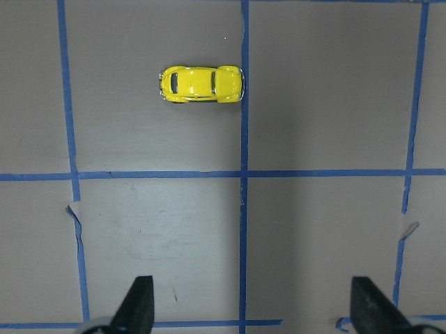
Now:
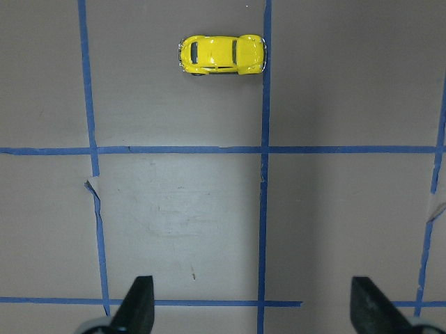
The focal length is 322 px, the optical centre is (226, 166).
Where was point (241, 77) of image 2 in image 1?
[220, 105]
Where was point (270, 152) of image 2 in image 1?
[249, 176]
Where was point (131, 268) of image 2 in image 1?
[113, 291]
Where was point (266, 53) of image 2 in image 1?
[244, 83]
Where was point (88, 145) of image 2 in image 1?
[69, 171]
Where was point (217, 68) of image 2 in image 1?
[196, 97]
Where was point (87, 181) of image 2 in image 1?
[68, 206]
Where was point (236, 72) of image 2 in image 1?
[215, 101]
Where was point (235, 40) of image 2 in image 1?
[213, 71]
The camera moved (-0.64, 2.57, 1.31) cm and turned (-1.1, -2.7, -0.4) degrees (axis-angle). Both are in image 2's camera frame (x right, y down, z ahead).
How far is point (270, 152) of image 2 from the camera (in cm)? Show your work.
In image 1: (249, 176)
Lens distortion: small
With the camera's turn undone = (249, 176) rotated by (1.1, 2.7, 0.4) degrees = (264, 170)
Disparity in y = 170 - 152 = 18 px
Pixels from centre = 170 - 166 = 4 px
Depth = (focal length * move down - pixels from centre * move ahead) / disparity = (322 * 2.57 - 4 * 1.31) / 18 = (827.54 - 5.24) / 18 = 822.3 / 18 = 45.7 cm
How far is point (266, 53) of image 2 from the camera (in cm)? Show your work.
In image 1: (244, 83)
Lens distortion: small
With the camera's turn undone = (244, 83) rotated by (1.1, 2.7, 0.4) degrees = (260, 76)
Disparity in y = 76 - 53 = 23 px
Pixels from centre = 76 - 166 = -90 px
Depth = (focal length * move down - pixels from centre * move ahead) / disparity = (322 * 2.57 - (-90) * 1.31) / 23 = (827.54 - (-117.9)) / 23 = 945.44 / 23 = 41.1 cm
